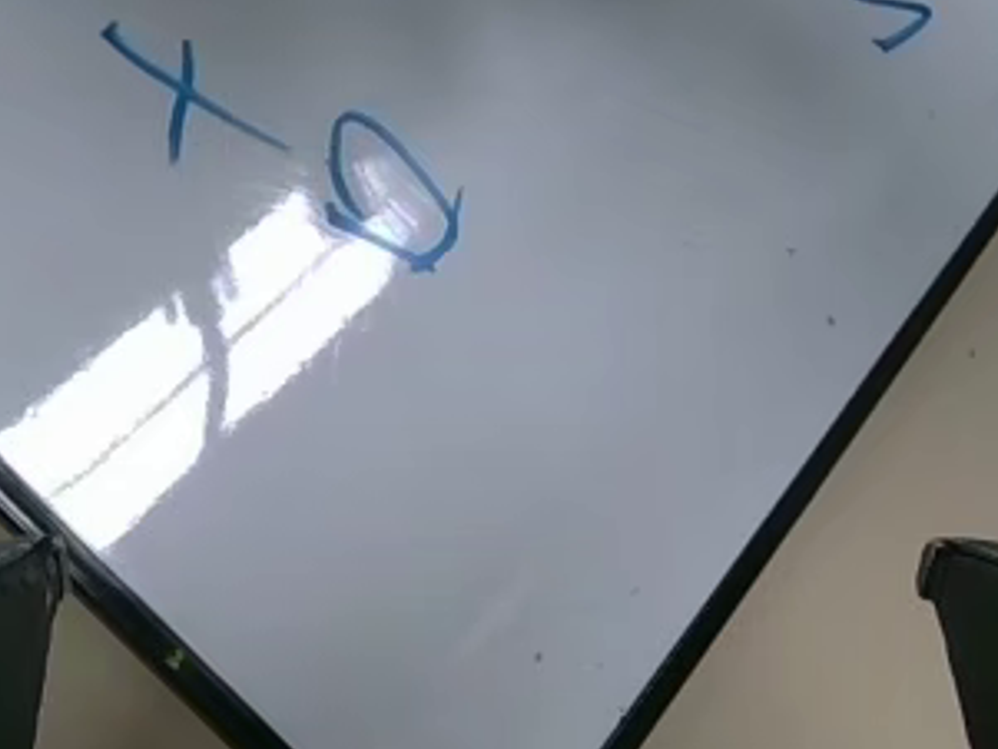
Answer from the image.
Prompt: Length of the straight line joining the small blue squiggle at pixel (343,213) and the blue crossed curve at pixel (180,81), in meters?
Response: It comes to 0.032 m.

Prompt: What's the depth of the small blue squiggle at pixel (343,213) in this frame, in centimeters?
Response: 20.1 cm, roughly.

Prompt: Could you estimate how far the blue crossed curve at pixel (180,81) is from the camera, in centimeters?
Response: The depth is 19.7 cm.

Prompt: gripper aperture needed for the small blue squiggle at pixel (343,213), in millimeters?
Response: 24 mm, roughly.

